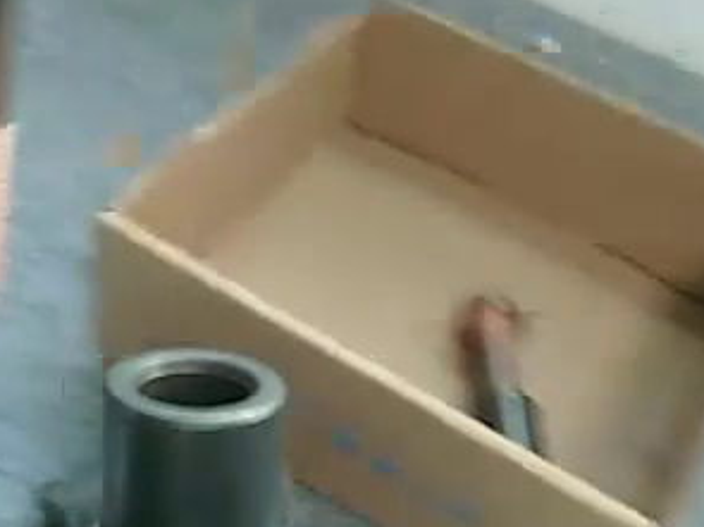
In this picture, how far from the camera is the box at (x=647, y=296)?
Options: 10 inches | 20 inches | 14 inches | 7 inches

14 inches

In this picture, how far from the camera is point (x=588, y=108)?
Options: 5 inches | 14 inches | 8 inches | 24 inches

14 inches

In this picture, how far from the camera is point (x=115, y=330)?
Options: 12 inches | 5 inches | 25 inches

12 inches

In this picture, how far from the camera is point (x=225, y=499)?
Options: 4 inches | 2 inches

4 inches

In this picture, how far from the camera is point (x=354, y=244)?
Options: 14 inches | 7 inches

14 inches

In this picture, how far from the camera is point (x=385, y=120)?
Options: 15 inches | 27 inches

15 inches

